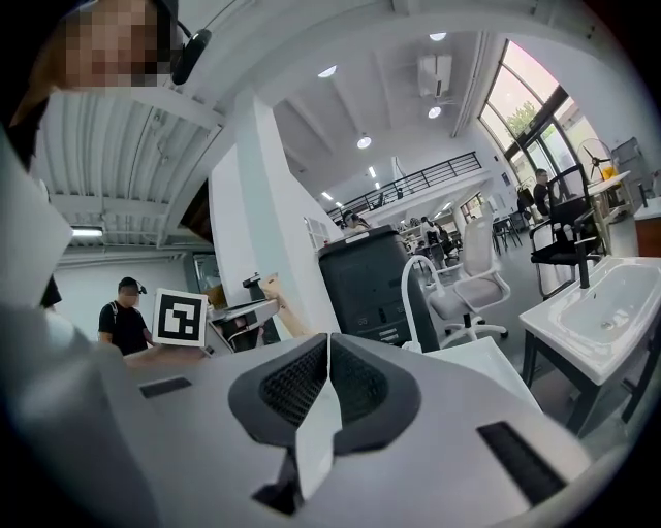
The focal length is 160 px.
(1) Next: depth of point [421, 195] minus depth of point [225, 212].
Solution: 3.41m
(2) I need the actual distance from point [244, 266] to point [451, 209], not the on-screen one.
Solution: 7.38m
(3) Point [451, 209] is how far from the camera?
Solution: 5.40m
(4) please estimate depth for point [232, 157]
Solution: 1.59m
